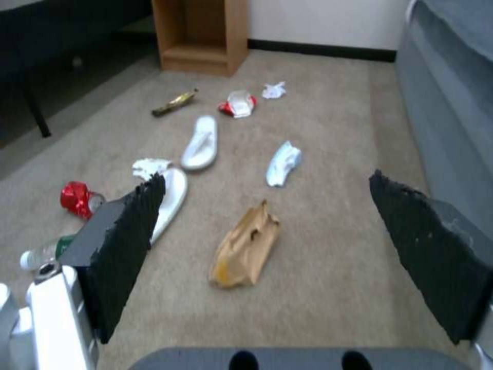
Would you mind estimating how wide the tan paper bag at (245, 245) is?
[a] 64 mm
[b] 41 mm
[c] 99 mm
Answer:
c
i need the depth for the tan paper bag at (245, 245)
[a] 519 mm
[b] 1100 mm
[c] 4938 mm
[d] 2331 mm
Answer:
a
